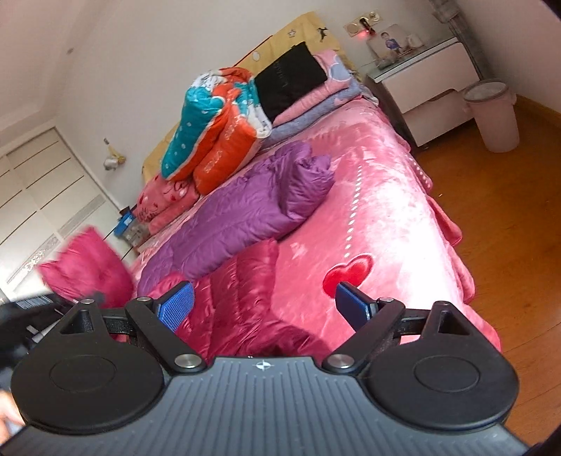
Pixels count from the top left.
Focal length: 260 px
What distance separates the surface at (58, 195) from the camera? 204 centimetres.
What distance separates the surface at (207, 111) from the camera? 101 centimetres.
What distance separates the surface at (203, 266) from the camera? 43 centimetres.
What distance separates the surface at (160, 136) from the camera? 192 centimetres.
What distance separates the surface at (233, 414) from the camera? 4 centimetres.
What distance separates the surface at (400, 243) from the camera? 24 centimetres.
